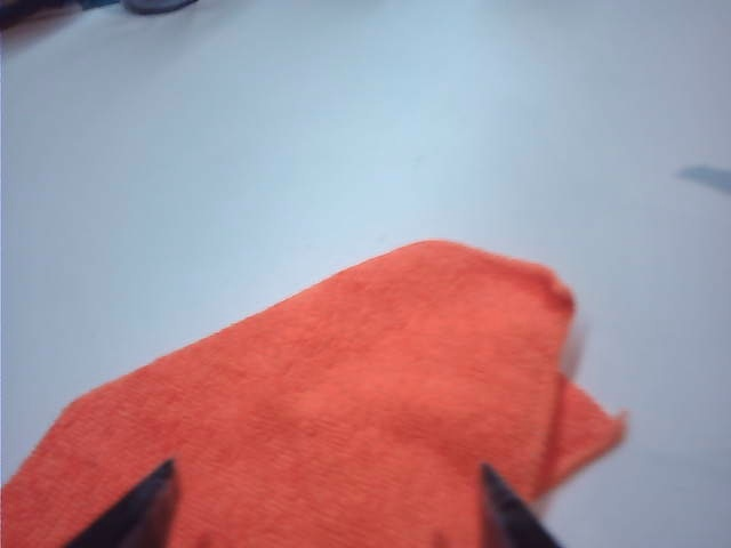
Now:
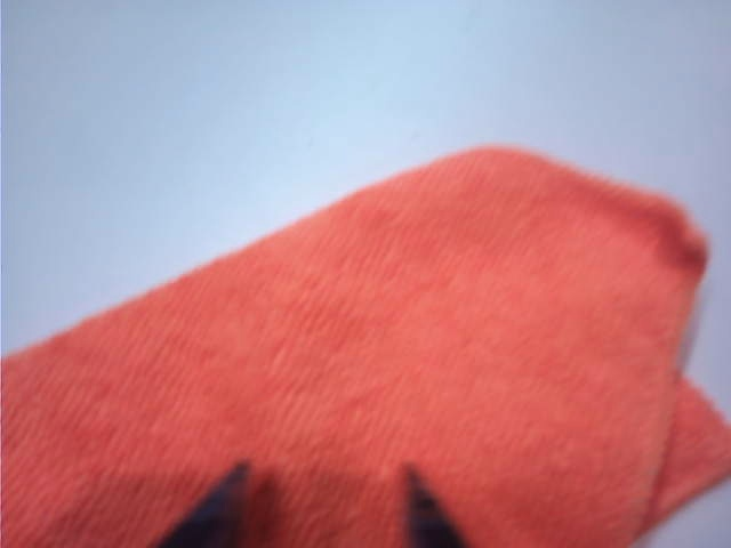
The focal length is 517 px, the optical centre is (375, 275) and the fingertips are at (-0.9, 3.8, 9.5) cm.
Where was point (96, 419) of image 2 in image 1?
[167, 416]
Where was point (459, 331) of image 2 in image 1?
[413, 353]
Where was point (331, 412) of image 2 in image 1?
[326, 404]
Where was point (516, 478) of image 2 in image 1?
[455, 439]
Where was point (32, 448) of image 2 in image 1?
[123, 434]
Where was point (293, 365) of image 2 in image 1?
[299, 377]
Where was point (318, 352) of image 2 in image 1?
[316, 368]
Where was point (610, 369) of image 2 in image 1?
[514, 371]
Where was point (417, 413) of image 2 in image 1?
[384, 404]
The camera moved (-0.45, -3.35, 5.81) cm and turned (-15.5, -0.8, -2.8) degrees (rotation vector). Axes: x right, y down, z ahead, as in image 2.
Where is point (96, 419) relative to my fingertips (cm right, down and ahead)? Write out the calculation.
Match in image 1: (167, 416)
Lens distortion: small
With the camera's turn undone = (167, 416) rotated by (15.5, 0.8, 2.8) degrees = (179, 263)
Parallax in y = 263 - 419 = -156 px
Pixels from centre = 263 - 275 = -12 px
Depth = (focal length · move down - pixels from centre · move ahead) / parallax = (517 · (-3.35) - (-12) · 5.81) / (-156) = (-1731.95 - (-69.72)) / (-156) = -1662.23 / (-156) = 10.7 cm
Right of the camera = (x - centre x) · depth / focal length = (96 - 375) · 10.7 / 517 = -5.8 cm
Down from the camera = (y - centre y) · depth / focal length = (419 - 275) · 10.7 / 517 = 3.0 cm
Offset = (right, down, depth) - fingertips = (-5.8, 3.0, 10.7) - (-0.9, 3.8, 9.5) = (-4.9, -0.8, 1.2) cm
Between the fingers? maybe
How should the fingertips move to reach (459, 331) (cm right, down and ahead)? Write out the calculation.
Match in image 1: (413, 353)
Lens distortion: small
With the camera's turn undone = (413, 353) rotated by (15.5, 0.8, 2.8) degrees = (420, 214)
Parallax in y = 214 - 331 = -117 px
Pixels from centre = 214 - 275 = -61 px
Depth = (focal length · move down - pixels from centre · move ahead) / parallax = (517 · (-3.35) - (-61) · 5.81) / (-117) = (-1731.95 - (-354.41)) / (-117) = -1377.54 / (-117) = 11.8 cm
Right of the camera = (x - centre x) · depth / focal length = (459 - 375) · 11.8 / 517 = 1.9 cm
Down from the camera = (y - centre y) · depth / focal length = (331 - 275) · 11.8 / 517 = 1.3 cm
Offset = (right, down, depth) - fingertips = (1.9, 1.3, 11.8) - (-0.9, 3.8, 9.5) = (2.8, -2.5, 2.3) cm
Between the fingers? no
